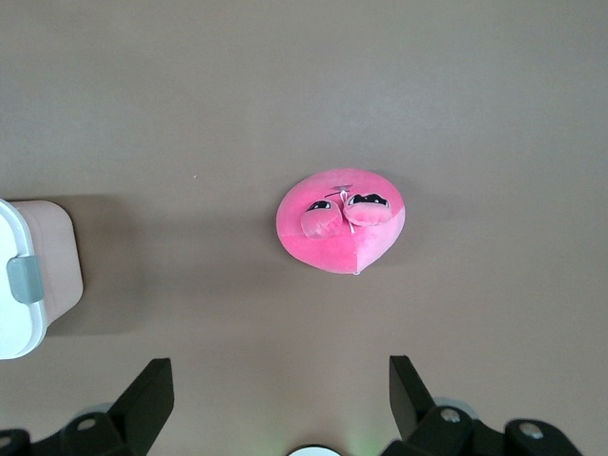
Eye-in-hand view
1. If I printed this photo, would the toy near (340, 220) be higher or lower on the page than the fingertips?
Higher.
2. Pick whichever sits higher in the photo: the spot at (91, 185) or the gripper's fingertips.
The spot at (91, 185).
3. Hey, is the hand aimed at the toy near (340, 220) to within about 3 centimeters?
No.
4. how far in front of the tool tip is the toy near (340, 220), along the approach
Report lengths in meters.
0.283 meters.
